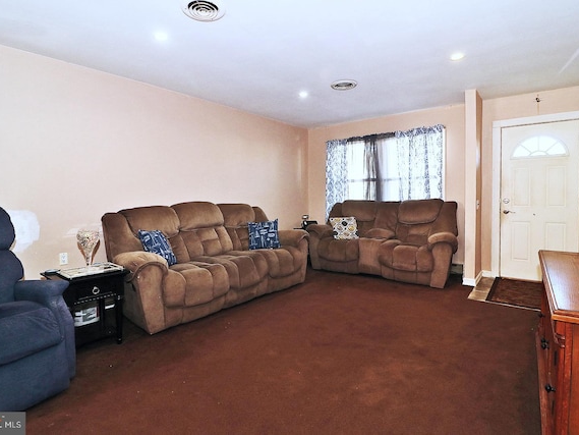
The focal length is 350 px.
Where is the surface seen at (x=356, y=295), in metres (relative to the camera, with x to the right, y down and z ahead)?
(0.76, 0.89, 3.96)

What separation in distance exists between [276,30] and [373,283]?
10.4ft

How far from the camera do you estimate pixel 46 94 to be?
298 cm

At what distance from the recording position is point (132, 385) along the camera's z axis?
2101mm

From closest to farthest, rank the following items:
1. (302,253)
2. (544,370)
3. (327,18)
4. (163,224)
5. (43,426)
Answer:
1. (43,426)
2. (544,370)
3. (327,18)
4. (163,224)
5. (302,253)

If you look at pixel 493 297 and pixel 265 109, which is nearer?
pixel 493 297

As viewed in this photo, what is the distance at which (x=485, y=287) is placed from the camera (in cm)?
427

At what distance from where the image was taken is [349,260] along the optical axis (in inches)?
192

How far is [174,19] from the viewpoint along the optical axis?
2385 millimetres

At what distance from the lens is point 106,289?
264cm

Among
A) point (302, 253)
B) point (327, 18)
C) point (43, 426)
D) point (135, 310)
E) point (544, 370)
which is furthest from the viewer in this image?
point (302, 253)

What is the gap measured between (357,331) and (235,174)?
285cm

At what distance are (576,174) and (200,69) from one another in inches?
176

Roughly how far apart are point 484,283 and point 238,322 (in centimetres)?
322

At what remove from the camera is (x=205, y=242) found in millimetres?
3949

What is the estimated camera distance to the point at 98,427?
1708 mm

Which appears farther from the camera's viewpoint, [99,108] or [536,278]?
[536,278]

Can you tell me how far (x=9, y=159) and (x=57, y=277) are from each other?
107cm

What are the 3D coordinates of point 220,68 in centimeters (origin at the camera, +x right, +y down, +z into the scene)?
(-67, -143, 331)

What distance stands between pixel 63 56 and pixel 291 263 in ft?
9.91

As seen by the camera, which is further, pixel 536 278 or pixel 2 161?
pixel 536 278

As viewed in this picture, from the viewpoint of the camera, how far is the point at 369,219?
17.6 feet

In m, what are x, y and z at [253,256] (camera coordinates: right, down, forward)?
(-0.39, 0.42, 3.74)
